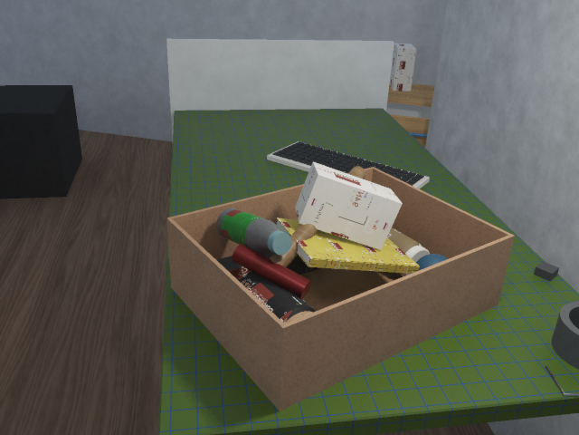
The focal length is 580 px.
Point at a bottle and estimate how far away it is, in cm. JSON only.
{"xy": [252, 232], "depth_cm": 77.4}
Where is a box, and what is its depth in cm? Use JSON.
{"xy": [347, 206], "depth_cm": 82.0}
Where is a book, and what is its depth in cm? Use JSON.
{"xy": [347, 253], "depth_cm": 80.8}
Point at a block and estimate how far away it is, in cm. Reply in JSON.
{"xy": [545, 271], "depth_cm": 94.3}
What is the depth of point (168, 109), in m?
3.397
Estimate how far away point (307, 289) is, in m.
0.756
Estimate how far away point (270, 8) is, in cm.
299.8
